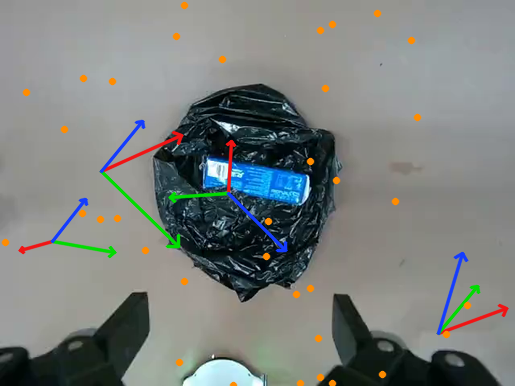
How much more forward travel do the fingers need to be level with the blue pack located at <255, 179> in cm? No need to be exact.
39

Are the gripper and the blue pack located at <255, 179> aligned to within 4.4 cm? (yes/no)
Yes

